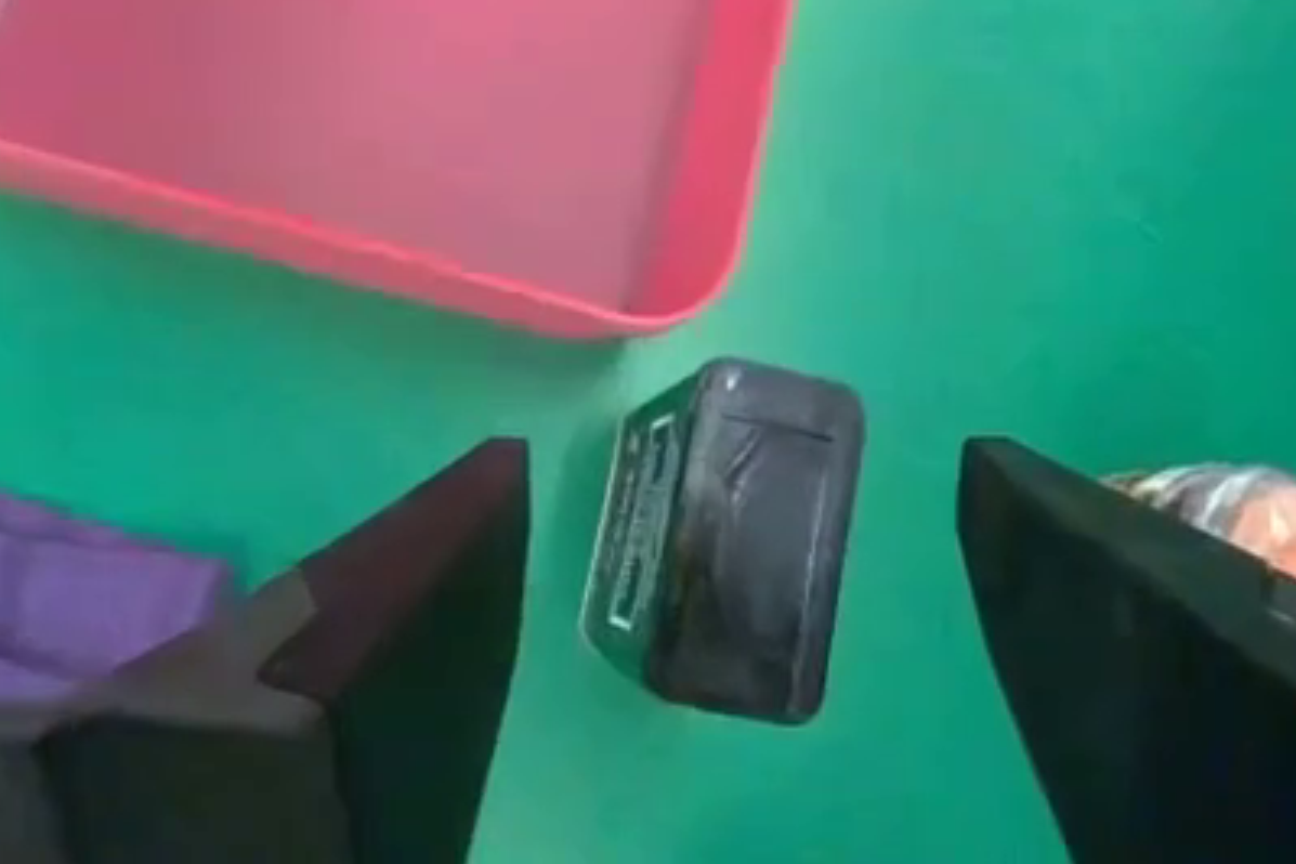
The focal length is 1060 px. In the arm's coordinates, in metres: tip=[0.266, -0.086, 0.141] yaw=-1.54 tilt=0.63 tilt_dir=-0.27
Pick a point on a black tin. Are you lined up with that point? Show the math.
Black tin: pixel (722, 537)
Where the gripper would land if lowered vertically: (563, 526)
Error right in the image ≈ 0.017 m
Error up in the image ≈ -0.005 m
Image right, in the arm's axes = (cos(yaw), sin(yaw)) = (cos(-1.54), sin(-1.54)) = (0.031, -1.000)
Image up, in the arm's axes = (-sin(yaw), cos(yaw)) = (1.000, 0.031)
Move = error right × image right + error up × image up = 0.017 × (0.031, -1.000) + (-0.005) × (1.000, 0.031) = (-0.004, -0.017) m
New position = tip + move = (0.266, -0.086) + (-0.004, -0.017) = (0.262, -0.103) m
Length of the move = √((-0.004)² + (-0.017)²) = 0.017 m
Lined up (within 0.02 m)? 0.017 < 0.02, so yes
